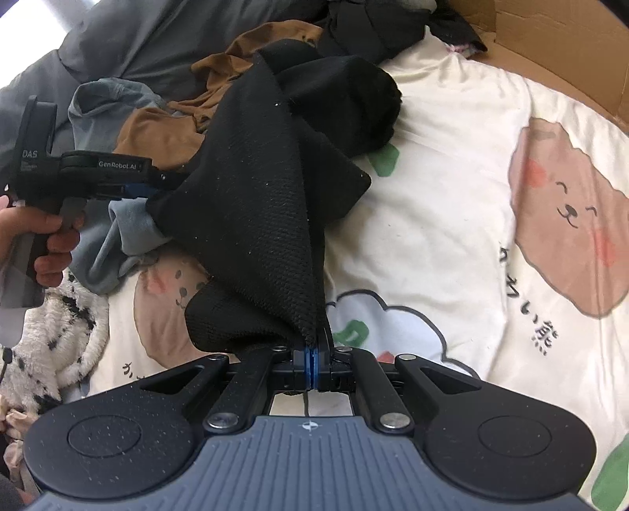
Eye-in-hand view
(1) For this image, determine the depth of point column 424, row 81.
Solution: 32.8 cm
(2) Depth reading at point column 454, row 298?
Solution: 20.4 cm
(3) Which of point column 469, row 154 or point column 409, row 108 is the shorter distance from the camera?
Solution: point column 469, row 154
(4) Judge whether point column 465, row 389 lies more than 10 cm away from the camera. True or false?
Solution: false
(5) What depth would a depth sensor at the camera report for point column 458, row 168?
Solution: 25.4 cm
(6) Estimate the camera's range to point column 444, row 214.
Solution: 23.9 cm
